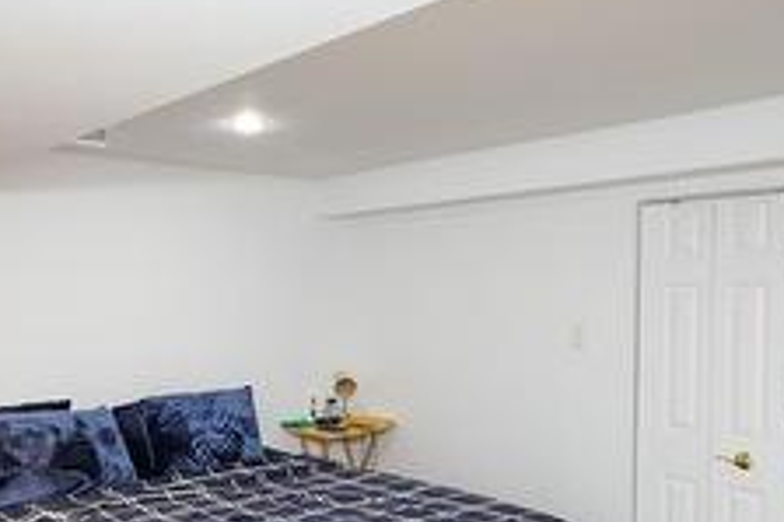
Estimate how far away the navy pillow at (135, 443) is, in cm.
406.2
